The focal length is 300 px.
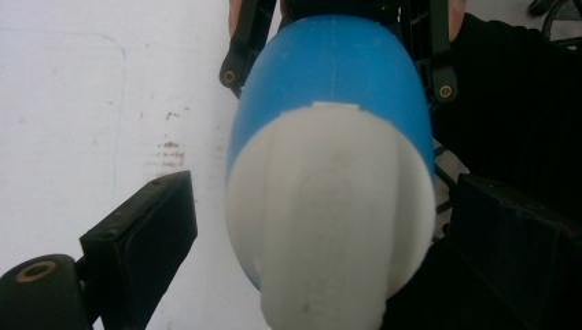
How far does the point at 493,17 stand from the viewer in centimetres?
95.3

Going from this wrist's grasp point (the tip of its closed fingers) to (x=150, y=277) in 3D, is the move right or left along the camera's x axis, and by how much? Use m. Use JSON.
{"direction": "left", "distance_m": 0.050}

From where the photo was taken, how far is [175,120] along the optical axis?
33.1 cm

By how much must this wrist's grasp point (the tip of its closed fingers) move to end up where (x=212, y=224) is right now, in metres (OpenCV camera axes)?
(-0.097, 0.058, 0.213)

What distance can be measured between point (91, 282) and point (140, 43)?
1.095ft

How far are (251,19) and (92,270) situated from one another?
96 millimetres

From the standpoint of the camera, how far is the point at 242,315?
0.32 m

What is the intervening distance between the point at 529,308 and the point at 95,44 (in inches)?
16.60

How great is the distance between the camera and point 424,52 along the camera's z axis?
4.61 inches

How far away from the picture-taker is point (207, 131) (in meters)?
0.33

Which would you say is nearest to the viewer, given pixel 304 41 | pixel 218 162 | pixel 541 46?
pixel 304 41

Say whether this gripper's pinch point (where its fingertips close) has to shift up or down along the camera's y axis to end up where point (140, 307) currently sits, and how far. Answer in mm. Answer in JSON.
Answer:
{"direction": "down", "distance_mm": 30}

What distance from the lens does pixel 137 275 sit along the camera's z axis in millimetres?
78

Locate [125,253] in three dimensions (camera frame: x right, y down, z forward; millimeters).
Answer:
(-40, 22, 72)

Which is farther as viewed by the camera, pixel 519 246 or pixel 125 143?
pixel 125 143

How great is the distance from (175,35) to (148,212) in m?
0.31

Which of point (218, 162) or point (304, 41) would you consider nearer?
point (304, 41)

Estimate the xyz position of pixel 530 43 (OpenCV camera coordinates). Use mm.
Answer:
(322, -164, 398)

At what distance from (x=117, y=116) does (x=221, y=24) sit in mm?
156

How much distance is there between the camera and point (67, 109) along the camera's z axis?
1.099ft

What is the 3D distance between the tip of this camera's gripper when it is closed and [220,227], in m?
0.24

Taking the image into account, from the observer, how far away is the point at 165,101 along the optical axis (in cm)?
33.2

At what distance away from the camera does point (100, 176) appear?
1.090 ft

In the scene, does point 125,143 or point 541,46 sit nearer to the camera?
point 125,143

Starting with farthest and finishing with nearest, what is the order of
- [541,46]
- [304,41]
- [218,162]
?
[541,46] → [218,162] → [304,41]

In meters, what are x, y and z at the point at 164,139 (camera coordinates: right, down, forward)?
(-0.142, -0.029, 0.331)

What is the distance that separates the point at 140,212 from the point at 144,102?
0.950 feet
